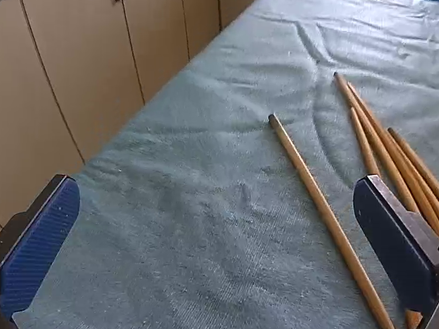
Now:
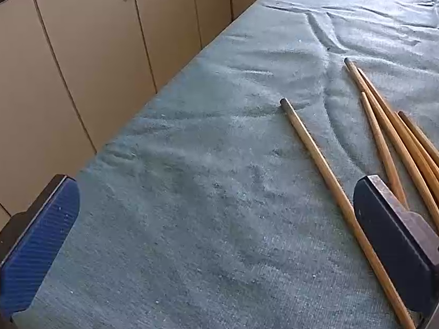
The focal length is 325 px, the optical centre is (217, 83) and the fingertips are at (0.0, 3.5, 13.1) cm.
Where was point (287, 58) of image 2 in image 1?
[276, 71]
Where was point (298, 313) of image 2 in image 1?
out of view
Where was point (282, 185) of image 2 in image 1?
[269, 203]
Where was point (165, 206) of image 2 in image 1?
[150, 223]
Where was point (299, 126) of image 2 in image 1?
[288, 142]
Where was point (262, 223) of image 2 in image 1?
[249, 242]
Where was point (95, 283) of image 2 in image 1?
[80, 302]
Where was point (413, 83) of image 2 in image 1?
[403, 98]
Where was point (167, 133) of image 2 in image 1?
[153, 149]
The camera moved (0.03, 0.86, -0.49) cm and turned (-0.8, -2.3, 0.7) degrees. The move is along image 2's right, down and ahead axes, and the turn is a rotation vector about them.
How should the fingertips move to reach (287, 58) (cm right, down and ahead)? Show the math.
Same point in image 1: (276, 71)
Lens distortion: small
Without the rotation = (276, 71) rotated by (0.8, 2.3, -0.7) degrees = (289, 66)
Disparity in y = 66 - 58 = 8 px, too small to triangulate
Depth by eye ~ 35.1 cm
Right of the camera ~ 7.7 cm
Down from the camera ~ -2.8 cm
From the fingertips = (right, down, depth) - fingertips = (7.7, -2.8, 35.1) - (0.0, 3.5, 13.1) = (7.7, -6.3, 22.0) cm
Between the fingers? no
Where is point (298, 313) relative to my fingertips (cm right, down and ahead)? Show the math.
Same point in image 1: out of view, so can't triangulate
Depth by eye ~ 13.9 cm
Right of the camera ~ 4.4 cm
Down from the camera ~ 12.5 cm
From the fingertips = (right, down, depth) - fingertips = (4.4, 12.5, 13.9) - (0.0, 3.5, 13.1) = (4.4, 9.0, 0.8) cm
Between the fingers? no
